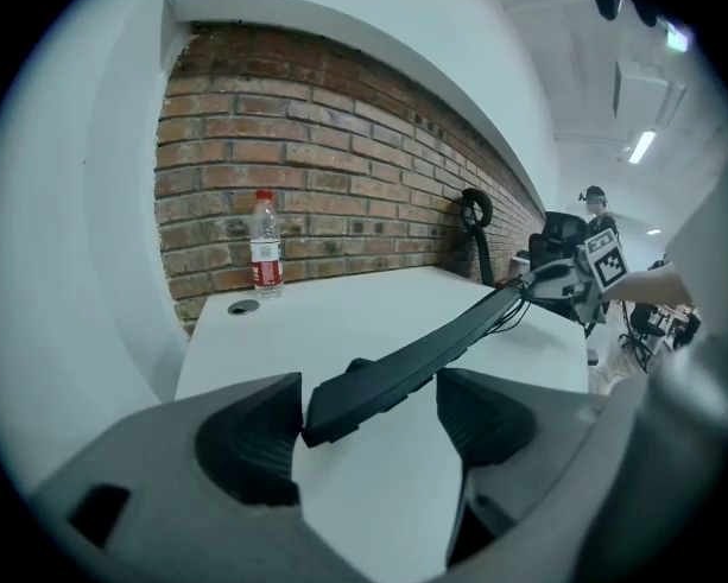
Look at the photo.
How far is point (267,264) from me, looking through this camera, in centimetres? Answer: approx. 33.4 centimetres
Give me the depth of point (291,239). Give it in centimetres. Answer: approx. 42.4 centimetres
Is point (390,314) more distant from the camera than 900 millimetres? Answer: no
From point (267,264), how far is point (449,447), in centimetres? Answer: approx. 39.6 centimetres
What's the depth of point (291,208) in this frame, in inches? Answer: approx. 15.6 inches
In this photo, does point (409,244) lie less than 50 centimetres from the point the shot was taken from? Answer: no
